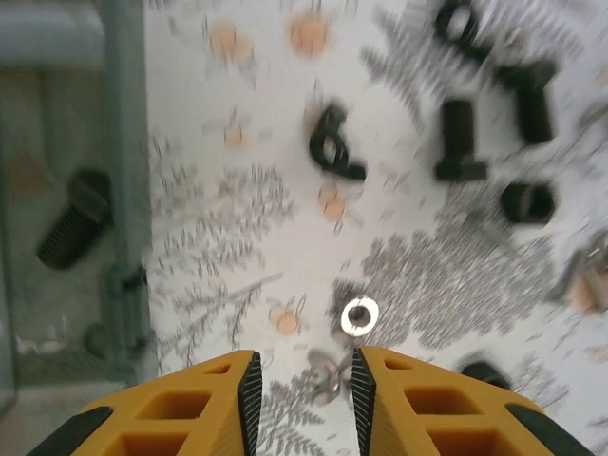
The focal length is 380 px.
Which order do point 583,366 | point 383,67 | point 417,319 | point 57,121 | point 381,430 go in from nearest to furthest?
point 381,430
point 57,121
point 383,67
point 417,319
point 583,366

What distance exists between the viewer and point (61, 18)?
0.10 meters

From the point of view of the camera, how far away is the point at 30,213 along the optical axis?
0.16 m

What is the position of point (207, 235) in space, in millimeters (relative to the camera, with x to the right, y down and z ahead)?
(-43, 3, 175)

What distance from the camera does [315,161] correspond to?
0.18 meters

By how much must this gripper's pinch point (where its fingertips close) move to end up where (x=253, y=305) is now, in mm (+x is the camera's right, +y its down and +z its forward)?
(-25, 3, 90)

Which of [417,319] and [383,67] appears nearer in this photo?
[383,67]

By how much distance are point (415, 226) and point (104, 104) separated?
0.16 m

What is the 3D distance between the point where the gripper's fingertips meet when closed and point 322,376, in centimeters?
10.9

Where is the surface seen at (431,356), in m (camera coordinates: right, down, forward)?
(0.072, 0.070, 0.203)

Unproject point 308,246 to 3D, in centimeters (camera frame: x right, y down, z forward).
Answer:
(0.4, 0.9, 18.4)

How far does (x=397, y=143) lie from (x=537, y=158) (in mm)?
80

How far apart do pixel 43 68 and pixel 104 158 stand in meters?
0.04

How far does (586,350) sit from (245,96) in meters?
0.24

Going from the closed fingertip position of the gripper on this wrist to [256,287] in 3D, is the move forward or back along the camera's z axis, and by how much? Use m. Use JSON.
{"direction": "forward", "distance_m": 0.089}

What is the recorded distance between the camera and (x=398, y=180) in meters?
0.19

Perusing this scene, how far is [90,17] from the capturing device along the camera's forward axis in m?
0.11

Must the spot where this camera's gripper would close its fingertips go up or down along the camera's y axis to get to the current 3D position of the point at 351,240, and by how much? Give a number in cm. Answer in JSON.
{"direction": "up", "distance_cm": 2.9}

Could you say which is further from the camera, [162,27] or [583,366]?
[583,366]

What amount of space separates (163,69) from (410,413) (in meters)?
0.16

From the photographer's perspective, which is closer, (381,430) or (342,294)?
(381,430)

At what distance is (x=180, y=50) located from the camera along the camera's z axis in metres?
0.16

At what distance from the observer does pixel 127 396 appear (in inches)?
2.67

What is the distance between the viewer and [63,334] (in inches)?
6.66

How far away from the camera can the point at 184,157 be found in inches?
6.66

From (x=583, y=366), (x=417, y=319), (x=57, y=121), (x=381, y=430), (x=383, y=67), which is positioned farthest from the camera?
(x=583, y=366)

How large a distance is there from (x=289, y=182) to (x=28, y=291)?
0.13m
